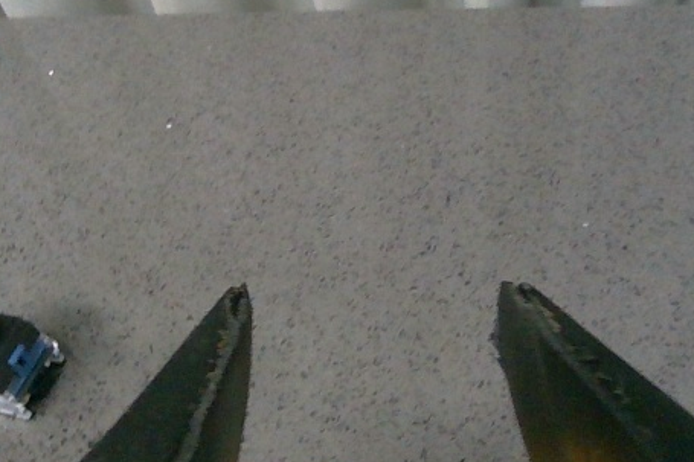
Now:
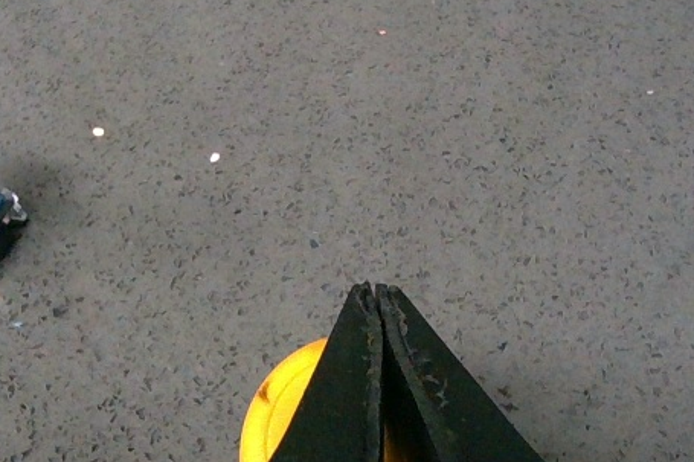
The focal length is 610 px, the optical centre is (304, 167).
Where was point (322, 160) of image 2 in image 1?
[310, 298]
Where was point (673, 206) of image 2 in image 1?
[603, 330]
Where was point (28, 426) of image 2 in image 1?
out of view
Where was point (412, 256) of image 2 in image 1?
[385, 384]
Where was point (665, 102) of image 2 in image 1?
[597, 234]
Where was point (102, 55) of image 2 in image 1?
[123, 205]
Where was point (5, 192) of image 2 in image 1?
[46, 341]
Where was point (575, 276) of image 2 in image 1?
hidden
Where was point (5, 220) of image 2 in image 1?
[46, 363]
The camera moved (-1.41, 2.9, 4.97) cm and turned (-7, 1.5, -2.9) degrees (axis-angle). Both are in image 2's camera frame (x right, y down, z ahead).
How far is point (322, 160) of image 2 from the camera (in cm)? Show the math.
Match in image 1: (310, 298)
Lens distortion: small
Corrected for the turn = (310, 298) rotated by (7, -1.5, 2.9) degrees = (289, 221)
Shift in y = 221 − 160 = 61 px
Pixels from centre = 221 − 167 = 54 px
Depth = (focal length × move down − pixels from centre × move ahead) / shift = (610 × 2.9 − 54 × 4.97) / 61 = (1769 − 268.38) / 61 = 1500.62 / 61 = 24.6 cm
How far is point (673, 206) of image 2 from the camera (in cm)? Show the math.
Match in image 1: (603, 330)
Lens distortion: small
Corrected for the turn = (603, 330) rotated by (7, -1.5, 2.9) degrees = (570, 265)
Shift in x = 570 − 673 = -103 px
Pixels from centre = 570 − 304 = 266 px
Depth = (focal length × move right − pixels from centre × move ahead) / shift = (610 × (-1.41) − 266 × 4.97) / (-103) = (-860.1 − 1322.02) / (-103) = -2182.12 / (-103) = 21.2 cm
